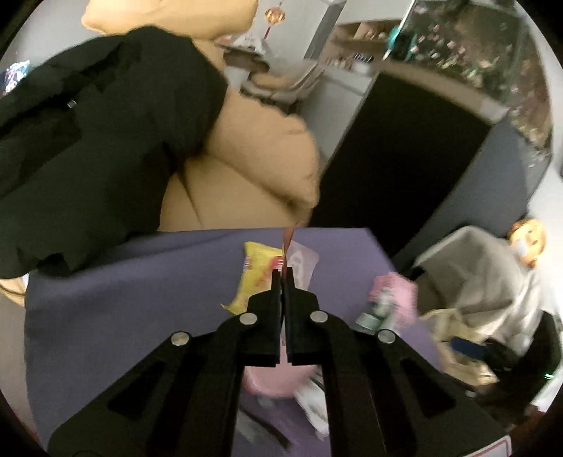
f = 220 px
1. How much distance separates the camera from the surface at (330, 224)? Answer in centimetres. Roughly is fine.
73 centimetres
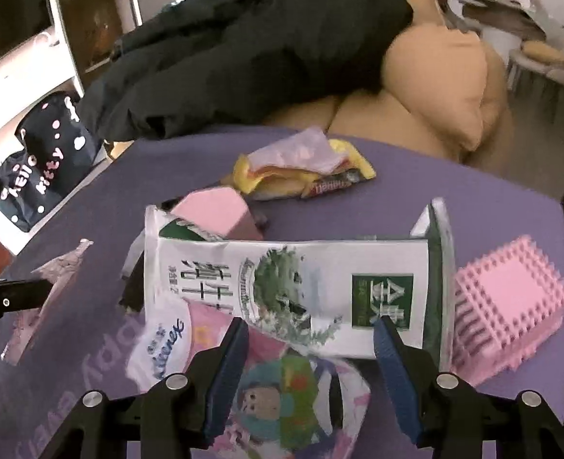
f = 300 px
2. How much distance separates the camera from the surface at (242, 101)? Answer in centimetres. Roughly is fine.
35 centimetres
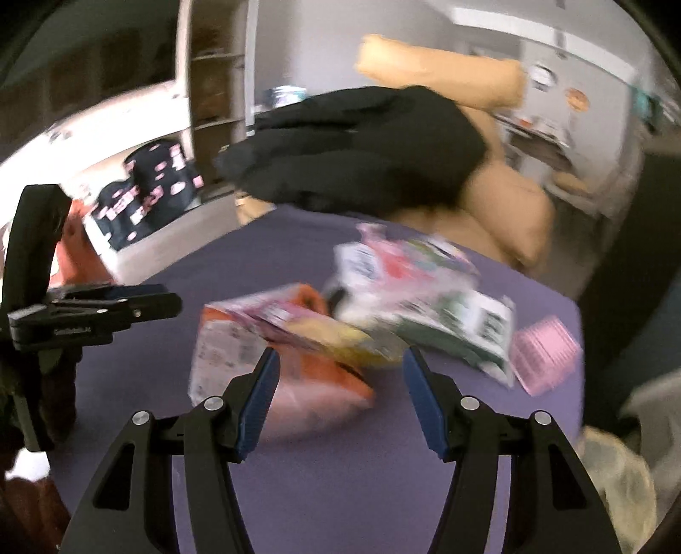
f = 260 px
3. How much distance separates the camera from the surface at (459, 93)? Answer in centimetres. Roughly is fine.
65 centimetres
